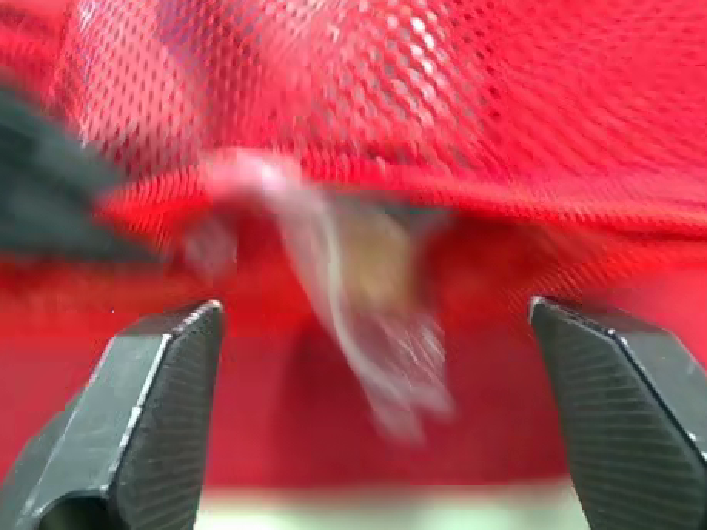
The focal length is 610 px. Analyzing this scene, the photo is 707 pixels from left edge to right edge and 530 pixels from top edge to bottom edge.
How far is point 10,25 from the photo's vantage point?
0.587 feet

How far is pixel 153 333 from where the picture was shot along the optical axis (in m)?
0.08

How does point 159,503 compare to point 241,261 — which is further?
point 241,261

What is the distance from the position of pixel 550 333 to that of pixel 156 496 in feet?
0.20

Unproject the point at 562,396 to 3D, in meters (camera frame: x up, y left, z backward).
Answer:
(-0.020, -0.031, -0.090)

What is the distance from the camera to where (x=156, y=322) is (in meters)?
0.08

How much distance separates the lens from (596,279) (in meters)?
0.10

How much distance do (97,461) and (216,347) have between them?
40mm

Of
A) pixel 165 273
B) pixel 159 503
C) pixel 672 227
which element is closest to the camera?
pixel 159 503

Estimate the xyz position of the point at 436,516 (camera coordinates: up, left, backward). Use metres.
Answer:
(-0.046, -0.015, -0.110)

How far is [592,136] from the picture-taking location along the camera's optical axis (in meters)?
0.11

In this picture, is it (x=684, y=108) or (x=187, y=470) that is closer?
(x=187, y=470)

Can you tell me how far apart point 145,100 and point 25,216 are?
40 millimetres

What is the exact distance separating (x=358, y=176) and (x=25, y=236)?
2.58 inches

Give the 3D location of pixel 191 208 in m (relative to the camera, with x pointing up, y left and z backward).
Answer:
(0.010, 0.030, -0.107)

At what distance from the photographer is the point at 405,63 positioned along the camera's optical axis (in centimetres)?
11.4

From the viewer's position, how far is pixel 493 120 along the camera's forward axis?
0.360ft

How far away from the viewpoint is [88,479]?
5.6 centimetres

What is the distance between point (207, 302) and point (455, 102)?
0.185ft

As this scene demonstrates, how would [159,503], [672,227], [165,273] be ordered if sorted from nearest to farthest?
[159,503] < [672,227] < [165,273]

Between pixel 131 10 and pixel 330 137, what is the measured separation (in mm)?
79

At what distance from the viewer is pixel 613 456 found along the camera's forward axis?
76 mm

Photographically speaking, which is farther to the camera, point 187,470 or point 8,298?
point 8,298
